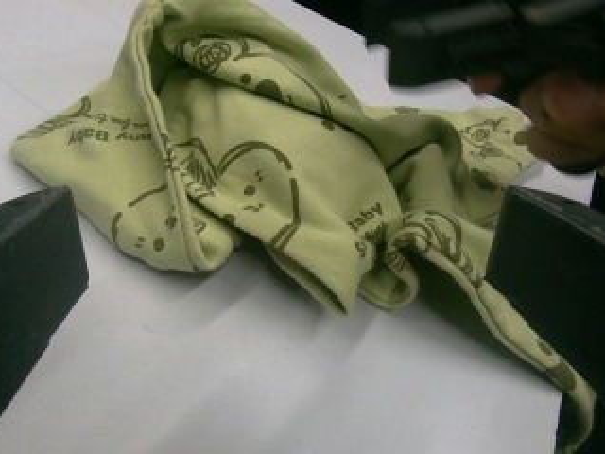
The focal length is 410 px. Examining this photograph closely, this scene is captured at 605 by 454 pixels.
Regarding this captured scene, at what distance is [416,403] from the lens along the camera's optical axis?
158 mm

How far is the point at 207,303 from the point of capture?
161 millimetres

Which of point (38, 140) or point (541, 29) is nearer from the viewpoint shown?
point (541, 29)

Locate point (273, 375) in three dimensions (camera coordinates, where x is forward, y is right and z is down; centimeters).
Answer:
(14.8, -1.1, 5.4)

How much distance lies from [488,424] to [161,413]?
0.122 meters

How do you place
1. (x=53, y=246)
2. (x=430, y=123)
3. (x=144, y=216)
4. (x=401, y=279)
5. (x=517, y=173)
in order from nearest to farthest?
(x=53, y=246), (x=144, y=216), (x=401, y=279), (x=430, y=123), (x=517, y=173)

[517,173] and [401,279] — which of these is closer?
[401,279]

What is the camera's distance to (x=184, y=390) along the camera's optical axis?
0.133 metres

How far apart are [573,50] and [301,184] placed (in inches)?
4.05

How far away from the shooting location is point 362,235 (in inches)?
7.17

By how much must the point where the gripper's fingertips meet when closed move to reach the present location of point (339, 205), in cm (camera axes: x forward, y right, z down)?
(7.5, 2.0, -0.5)

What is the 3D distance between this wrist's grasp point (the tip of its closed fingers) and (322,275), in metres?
0.053

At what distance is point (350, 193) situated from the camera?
188 millimetres

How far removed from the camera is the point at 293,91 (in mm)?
190

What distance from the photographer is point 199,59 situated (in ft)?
0.628

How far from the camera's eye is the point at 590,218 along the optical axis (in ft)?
0.253

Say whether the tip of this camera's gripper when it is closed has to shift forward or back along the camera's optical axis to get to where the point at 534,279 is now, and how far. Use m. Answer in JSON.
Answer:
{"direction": "back", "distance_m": 0.026}

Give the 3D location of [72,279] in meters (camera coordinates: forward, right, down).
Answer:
(0.080, -0.047, 0.011)

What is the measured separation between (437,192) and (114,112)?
15.8cm

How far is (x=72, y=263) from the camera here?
0.080 metres

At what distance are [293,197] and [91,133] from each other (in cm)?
9.8

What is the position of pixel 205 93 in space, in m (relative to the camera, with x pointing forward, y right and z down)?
(0.196, -0.047, -0.065)

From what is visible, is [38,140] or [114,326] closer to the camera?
[114,326]

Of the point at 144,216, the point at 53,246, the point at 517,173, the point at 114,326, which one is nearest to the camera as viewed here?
the point at 53,246

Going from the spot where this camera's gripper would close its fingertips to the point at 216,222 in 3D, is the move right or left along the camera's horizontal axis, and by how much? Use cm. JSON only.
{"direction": "left", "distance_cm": 3.1}

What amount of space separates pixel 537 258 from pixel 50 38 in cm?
32.9

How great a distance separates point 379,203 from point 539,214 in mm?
114
